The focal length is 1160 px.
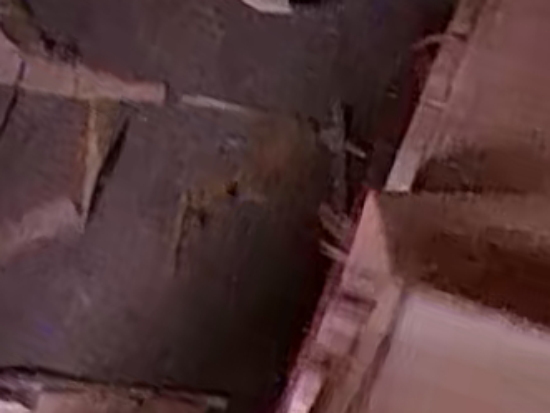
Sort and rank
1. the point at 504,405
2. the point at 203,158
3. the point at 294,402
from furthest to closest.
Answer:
the point at 203,158
the point at 294,402
the point at 504,405

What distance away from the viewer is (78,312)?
1.370 m

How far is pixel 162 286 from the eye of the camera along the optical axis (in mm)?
1380

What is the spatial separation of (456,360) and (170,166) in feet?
2.770

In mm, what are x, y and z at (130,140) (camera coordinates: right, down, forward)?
(-183, -84, 1497)

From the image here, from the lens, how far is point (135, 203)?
1.453m

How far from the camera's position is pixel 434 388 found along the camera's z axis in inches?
25.27

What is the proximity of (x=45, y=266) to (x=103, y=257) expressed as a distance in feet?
0.226

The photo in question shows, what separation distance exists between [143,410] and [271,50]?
25.93 inches

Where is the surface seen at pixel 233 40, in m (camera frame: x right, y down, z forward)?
(-0.059, -0.242, 1.711)

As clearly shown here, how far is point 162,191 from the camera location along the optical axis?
1.453 metres

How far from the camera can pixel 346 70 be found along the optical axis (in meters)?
1.629

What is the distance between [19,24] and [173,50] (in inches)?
9.28

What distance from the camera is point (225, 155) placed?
1435mm

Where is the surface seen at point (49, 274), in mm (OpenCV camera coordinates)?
(-268, 82, 1401)

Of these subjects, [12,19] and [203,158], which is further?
[12,19]

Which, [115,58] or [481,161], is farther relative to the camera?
[115,58]

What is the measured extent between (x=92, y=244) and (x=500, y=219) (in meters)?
0.760

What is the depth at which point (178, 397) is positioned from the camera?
3.944ft

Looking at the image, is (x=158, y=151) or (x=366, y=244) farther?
(x=158, y=151)

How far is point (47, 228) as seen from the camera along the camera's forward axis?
1.489 meters

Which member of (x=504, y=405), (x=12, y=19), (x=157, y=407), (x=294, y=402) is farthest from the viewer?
(x=12, y=19)

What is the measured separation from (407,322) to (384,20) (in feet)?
3.274
